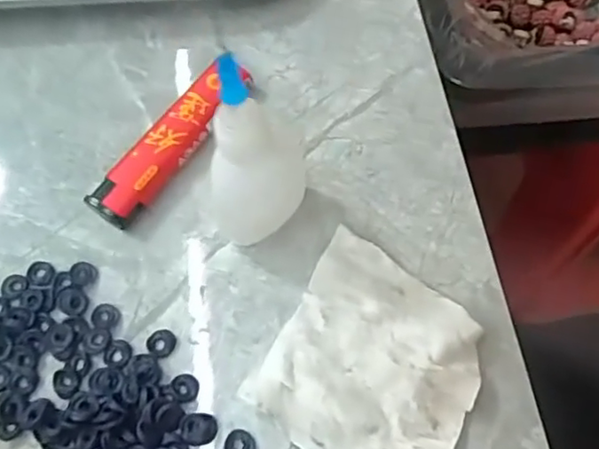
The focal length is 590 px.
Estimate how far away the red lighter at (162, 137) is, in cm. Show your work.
Opposite edges: (217, 63), (86, 203)
Physical span ≈ 7.3 cm
Span in pixels = sqrt((217 - 86)^2 + (203 - 63)^2) = 192 px
Distance = focal length * physical span / span in pixels = 590 * 7.3 / 192 = 22.4 cm
